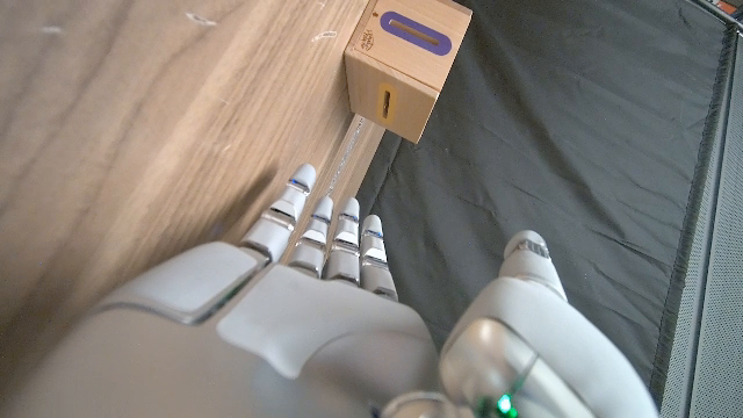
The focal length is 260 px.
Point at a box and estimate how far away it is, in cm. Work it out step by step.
Position in the image: (406, 40)
Opposite edges: (352, 36), (445, 77)
Span in the image = √((445 - 352)² + (77 - 36)²) = 102 px
Real span ≈ 8.6 cm
Distance from the camera = focal length × real span / span in the image = 260 × 8.6 / 102 = 21.9 cm
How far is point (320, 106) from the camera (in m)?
0.221
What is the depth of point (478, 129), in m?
0.709
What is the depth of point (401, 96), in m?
0.240
